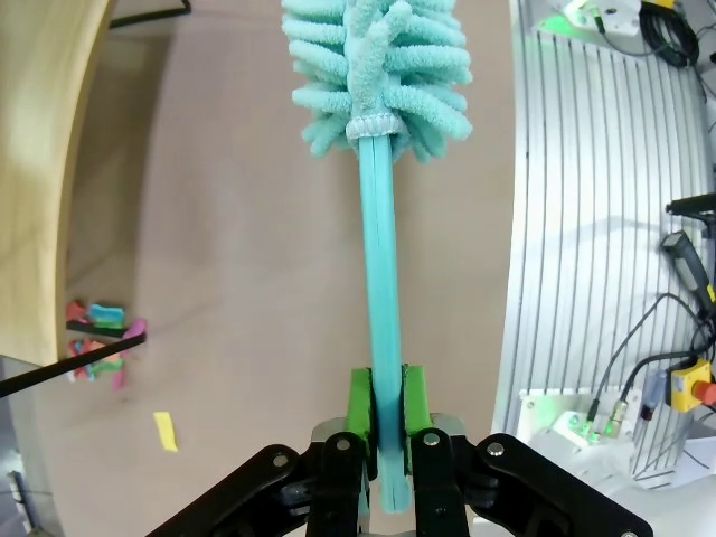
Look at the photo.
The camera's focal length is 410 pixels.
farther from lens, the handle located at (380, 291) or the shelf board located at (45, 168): the shelf board
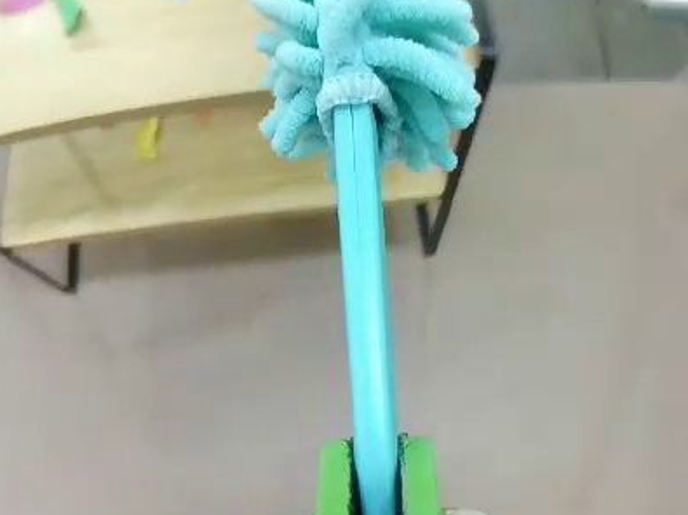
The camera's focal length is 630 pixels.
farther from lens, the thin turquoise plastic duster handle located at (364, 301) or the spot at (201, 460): the spot at (201, 460)
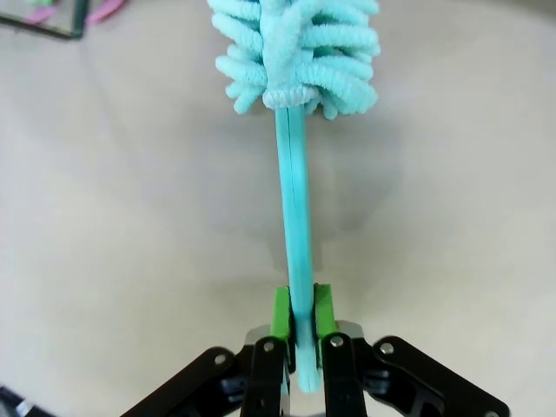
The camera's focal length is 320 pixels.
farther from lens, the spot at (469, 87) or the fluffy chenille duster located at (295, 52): the spot at (469, 87)
